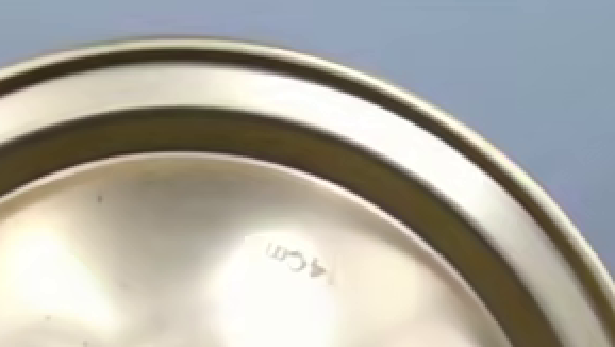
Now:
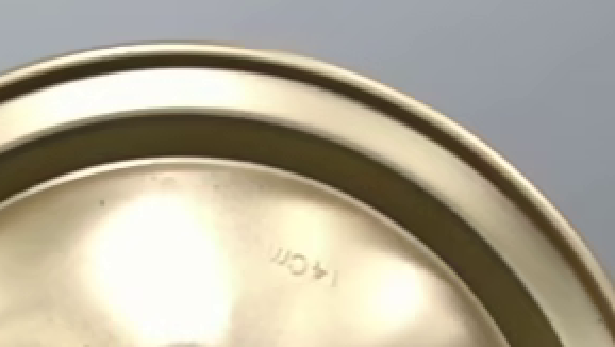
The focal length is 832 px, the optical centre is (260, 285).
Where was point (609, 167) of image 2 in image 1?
hidden
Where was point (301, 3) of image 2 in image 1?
out of view
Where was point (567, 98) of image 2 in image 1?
[442, 80]
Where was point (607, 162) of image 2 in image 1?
hidden
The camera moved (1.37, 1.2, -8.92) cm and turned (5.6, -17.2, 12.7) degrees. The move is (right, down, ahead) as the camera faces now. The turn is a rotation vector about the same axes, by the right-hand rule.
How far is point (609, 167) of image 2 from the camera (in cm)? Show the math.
In image 1: hidden, so can't triangulate
Depth by eye ~ 47.5 cm
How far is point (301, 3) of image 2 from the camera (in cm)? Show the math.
In image 1: out of view, so can't triangulate
Depth by eye ~ 42.7 cm
